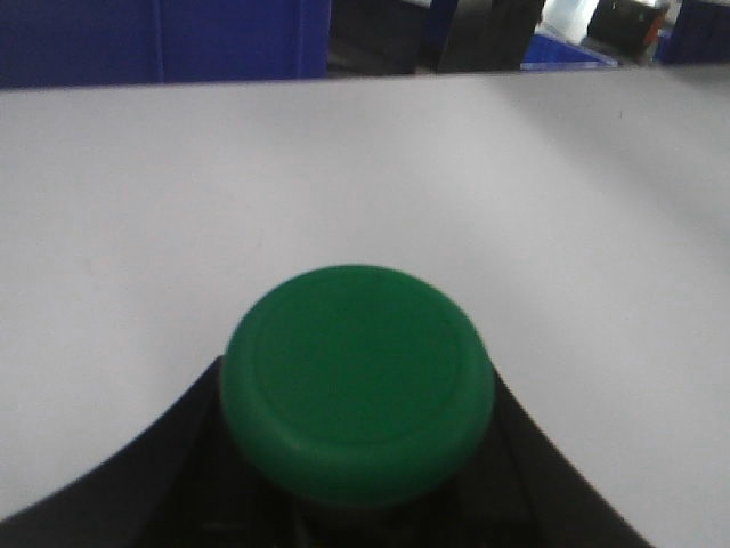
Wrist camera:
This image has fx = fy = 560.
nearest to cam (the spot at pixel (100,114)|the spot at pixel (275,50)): the spot at pixel (100,114)
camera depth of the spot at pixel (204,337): 19.4 centimeters
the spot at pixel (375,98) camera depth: 36.8 centimeters
